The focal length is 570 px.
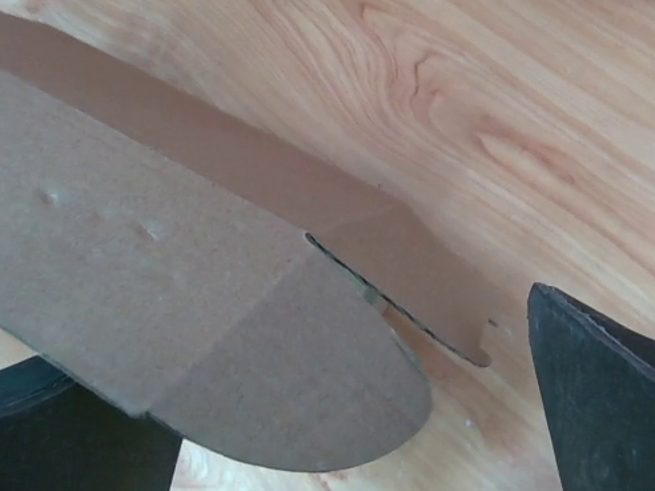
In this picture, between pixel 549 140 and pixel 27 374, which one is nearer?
pixel 27 374

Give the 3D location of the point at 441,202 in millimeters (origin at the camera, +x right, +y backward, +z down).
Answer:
(50, -248, -19)

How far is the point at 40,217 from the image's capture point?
0.350ft

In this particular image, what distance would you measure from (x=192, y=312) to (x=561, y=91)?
0.209 meters

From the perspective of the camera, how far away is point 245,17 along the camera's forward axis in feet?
0.928

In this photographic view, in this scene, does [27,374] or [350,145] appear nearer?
[27,374]

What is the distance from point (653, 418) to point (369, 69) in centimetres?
21.6

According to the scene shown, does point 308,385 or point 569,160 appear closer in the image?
point 308,385

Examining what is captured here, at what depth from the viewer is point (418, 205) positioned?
249mm

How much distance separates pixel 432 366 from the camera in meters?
0.236

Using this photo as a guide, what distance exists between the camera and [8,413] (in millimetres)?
74

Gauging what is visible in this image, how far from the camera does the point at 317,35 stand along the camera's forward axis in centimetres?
27.4

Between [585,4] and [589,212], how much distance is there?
98mm

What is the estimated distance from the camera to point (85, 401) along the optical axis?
0.302 feet

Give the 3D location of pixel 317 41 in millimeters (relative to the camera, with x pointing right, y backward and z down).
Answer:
(-4, -273, -98)

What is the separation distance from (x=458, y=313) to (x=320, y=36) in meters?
0.149

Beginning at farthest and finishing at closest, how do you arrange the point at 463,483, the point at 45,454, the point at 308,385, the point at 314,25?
the point at 314,25 > the point at 463,483 > the point at 308,385 > the point at 45,454

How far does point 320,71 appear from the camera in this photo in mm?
270

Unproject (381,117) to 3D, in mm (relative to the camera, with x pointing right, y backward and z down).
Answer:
(25, -260, -59)

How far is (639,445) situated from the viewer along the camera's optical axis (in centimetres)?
8.4

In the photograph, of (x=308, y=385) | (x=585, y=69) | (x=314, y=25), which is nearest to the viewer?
(x=308, y=385)

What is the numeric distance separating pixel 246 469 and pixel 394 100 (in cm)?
17.4
